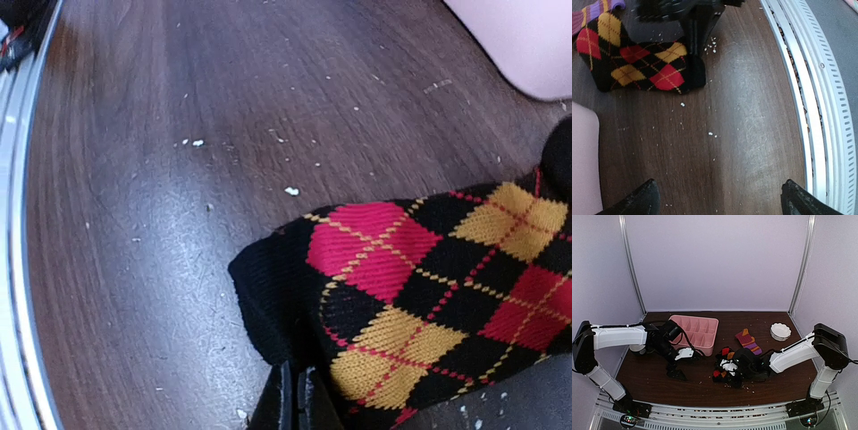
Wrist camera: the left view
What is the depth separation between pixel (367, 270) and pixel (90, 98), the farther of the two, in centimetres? about 6.3 cm
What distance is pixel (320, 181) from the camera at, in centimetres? about 11.9 cm
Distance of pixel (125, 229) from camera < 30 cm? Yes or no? yes
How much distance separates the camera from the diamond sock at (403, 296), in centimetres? about 9.2 cm
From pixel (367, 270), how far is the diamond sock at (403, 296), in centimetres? about 1.5 cm
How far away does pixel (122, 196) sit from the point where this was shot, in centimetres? about 13.0 cm
